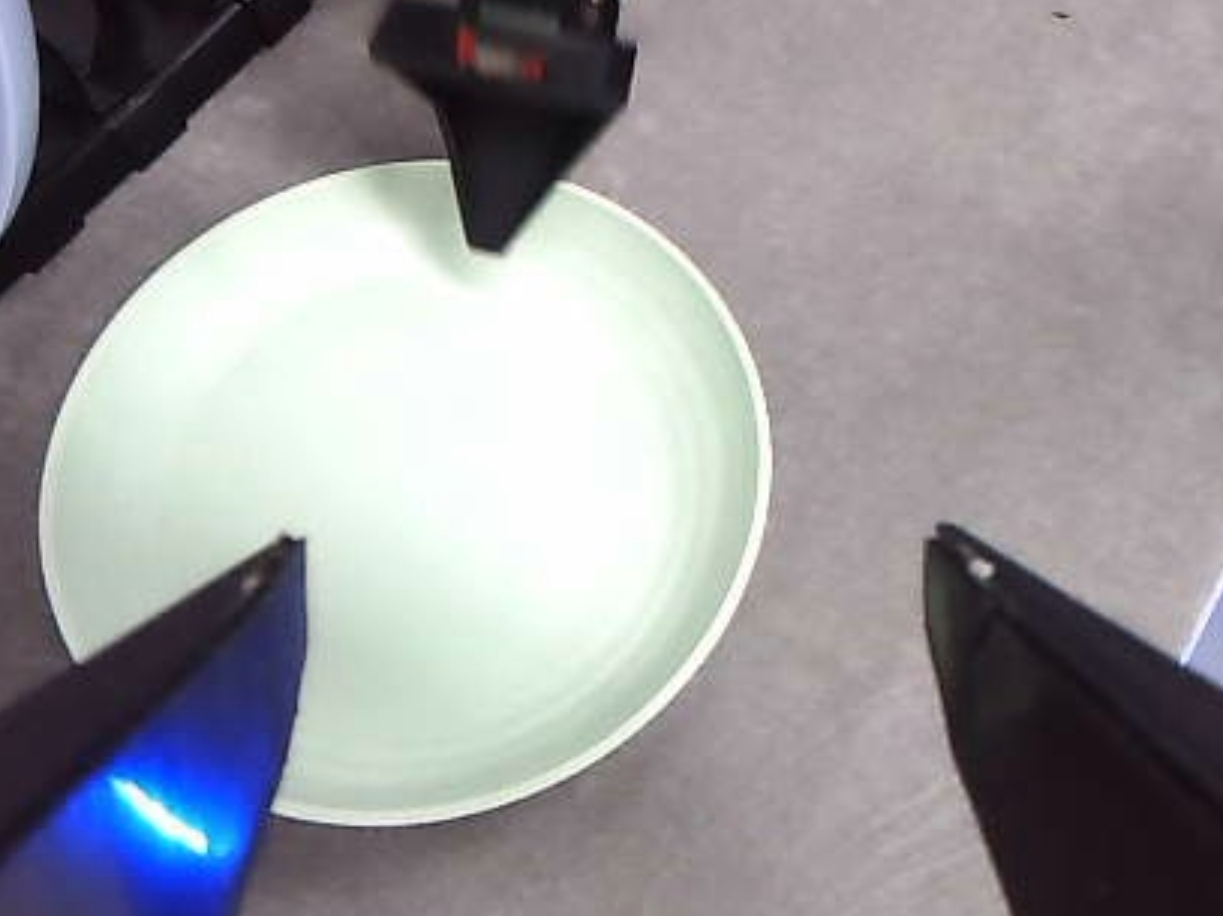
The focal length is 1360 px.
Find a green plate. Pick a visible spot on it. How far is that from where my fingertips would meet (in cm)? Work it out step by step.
Where the fingertips would meet: at (617, 577), depth: about 13.3 cm
Green plate: at (512, 448), depth: about 40.3 cm
Forward = object depth - fingertip depth = 40.3 - 13.3 = 27.0 cm
Right of the fingertips: about -3.1 cm
Down from the fingertips: about 1.7 cm
Distance = sqrt(forward^2 + right^2 + down^2) = sqrt(27.0^2 + (-3.1)^2 + 1.7^2) = 27.2 cm
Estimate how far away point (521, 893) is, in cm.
34.3
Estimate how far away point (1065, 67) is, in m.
0.480
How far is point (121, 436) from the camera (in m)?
0.397
